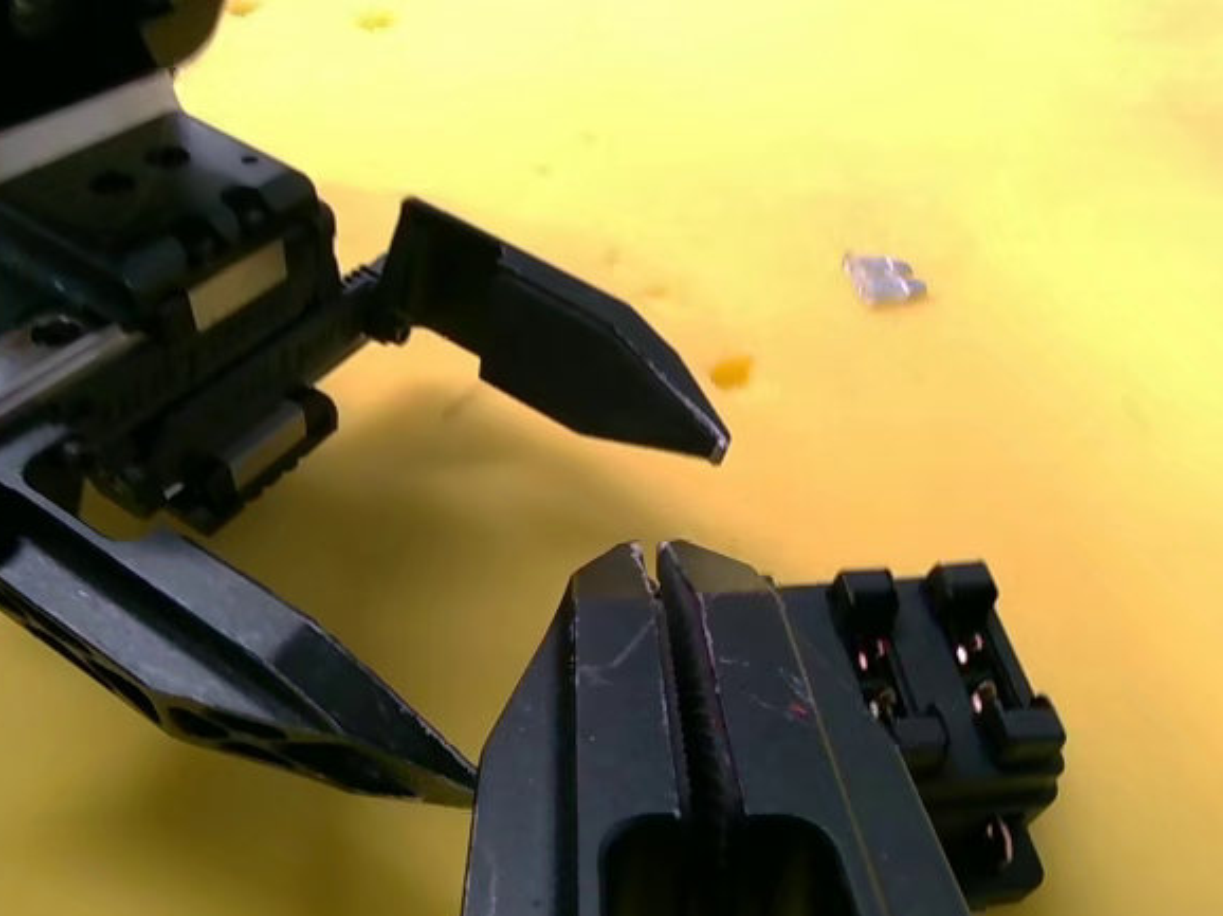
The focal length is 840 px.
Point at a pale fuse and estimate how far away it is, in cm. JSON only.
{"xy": [883, 278], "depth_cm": 23.6}
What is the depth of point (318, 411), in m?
0.163
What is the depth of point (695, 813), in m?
0.064
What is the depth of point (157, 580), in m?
0.100
